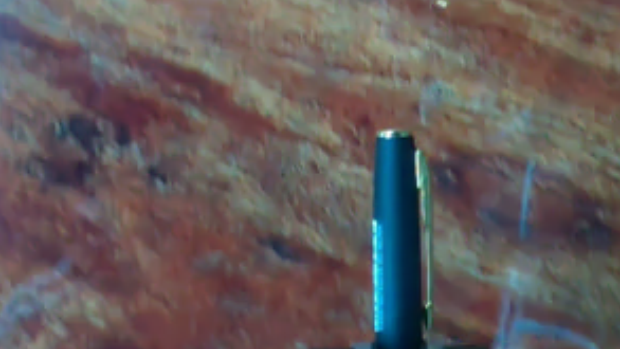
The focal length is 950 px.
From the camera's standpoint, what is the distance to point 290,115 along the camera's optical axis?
35.2cm

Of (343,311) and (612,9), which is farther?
(343,311)

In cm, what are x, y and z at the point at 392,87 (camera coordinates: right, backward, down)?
(2.9, -34.0, -3.1)

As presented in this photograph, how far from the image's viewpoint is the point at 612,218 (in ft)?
1.117

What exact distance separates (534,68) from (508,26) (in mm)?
18

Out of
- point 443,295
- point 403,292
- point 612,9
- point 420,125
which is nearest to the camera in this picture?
point 403,292

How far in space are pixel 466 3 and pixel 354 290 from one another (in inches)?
4.79

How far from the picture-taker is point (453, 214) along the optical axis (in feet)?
1.159

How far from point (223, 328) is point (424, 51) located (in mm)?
142

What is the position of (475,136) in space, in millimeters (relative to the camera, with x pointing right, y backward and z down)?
(59, -340, -13)

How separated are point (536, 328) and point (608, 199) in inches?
2.36

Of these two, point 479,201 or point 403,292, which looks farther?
point 479,201

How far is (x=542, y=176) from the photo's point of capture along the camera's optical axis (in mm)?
340

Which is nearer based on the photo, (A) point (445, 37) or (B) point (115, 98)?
(A) point (445, 37)

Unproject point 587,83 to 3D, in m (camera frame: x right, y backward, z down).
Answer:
(0.096, -0.324, -0.031)

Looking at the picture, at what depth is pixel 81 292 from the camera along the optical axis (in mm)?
401

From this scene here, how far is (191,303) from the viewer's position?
15.44 inches

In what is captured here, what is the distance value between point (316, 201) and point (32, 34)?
0.121 metres

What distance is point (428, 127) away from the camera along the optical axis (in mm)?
342

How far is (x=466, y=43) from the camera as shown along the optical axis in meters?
0.328

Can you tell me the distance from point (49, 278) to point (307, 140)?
124 mm

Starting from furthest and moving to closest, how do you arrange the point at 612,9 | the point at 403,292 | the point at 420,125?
1. the point at 420,125
2. the point at 612,9
3. the point at 403,292

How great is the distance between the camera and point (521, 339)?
0.367m
